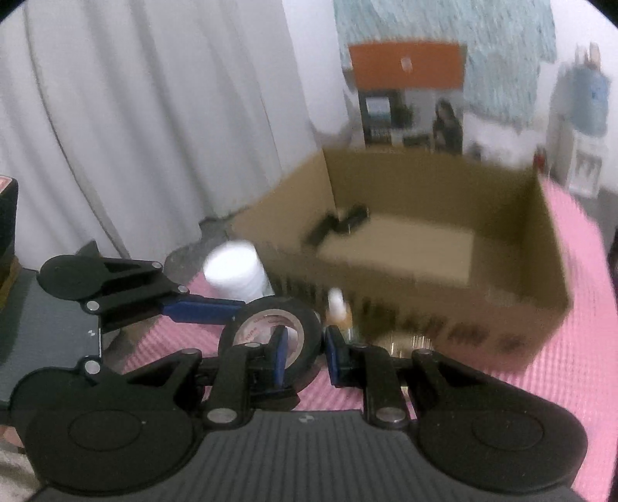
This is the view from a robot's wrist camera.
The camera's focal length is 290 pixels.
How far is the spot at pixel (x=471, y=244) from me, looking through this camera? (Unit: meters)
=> 0.348 m
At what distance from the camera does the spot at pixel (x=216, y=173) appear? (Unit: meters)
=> 1.292 m
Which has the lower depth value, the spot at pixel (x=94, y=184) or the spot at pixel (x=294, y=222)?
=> the spot at pixel (x=294, y=222)
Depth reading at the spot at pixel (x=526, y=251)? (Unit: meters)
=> 0.277 m
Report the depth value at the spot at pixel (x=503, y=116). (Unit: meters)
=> 1.215 m
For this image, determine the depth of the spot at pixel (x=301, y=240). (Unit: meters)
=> 0.387 m
